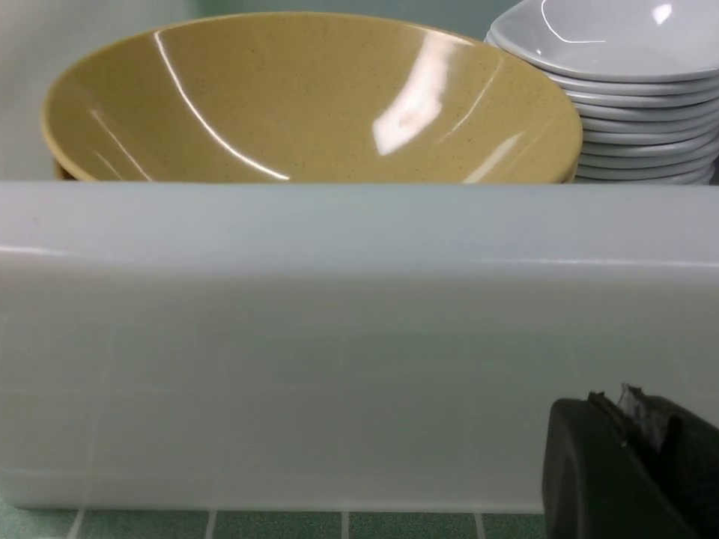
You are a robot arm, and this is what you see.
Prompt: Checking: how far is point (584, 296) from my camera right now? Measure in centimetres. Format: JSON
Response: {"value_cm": 13.0}

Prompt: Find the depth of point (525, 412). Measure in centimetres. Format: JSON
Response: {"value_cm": 18.1}

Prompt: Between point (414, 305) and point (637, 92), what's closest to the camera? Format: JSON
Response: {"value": "point (414, 305)"}

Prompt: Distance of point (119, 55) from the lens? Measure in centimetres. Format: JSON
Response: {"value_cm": 32.6}

